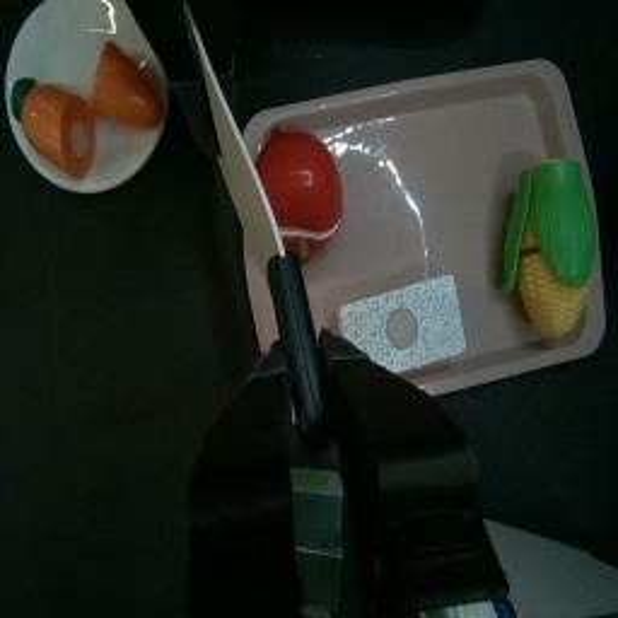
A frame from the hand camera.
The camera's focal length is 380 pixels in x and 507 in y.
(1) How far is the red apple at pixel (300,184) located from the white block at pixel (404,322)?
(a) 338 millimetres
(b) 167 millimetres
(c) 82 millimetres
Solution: c
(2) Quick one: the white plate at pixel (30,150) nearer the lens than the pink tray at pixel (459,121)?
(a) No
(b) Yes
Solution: b
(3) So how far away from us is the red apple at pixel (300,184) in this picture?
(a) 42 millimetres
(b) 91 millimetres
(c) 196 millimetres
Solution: c
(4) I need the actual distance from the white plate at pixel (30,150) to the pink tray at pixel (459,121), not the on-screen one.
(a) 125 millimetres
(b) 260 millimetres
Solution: b
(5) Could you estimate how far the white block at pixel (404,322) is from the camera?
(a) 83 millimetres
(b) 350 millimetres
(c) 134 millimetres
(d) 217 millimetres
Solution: d
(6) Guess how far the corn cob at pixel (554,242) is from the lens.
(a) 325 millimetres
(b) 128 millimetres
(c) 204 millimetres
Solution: c
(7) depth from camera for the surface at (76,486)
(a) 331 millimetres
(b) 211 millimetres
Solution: b
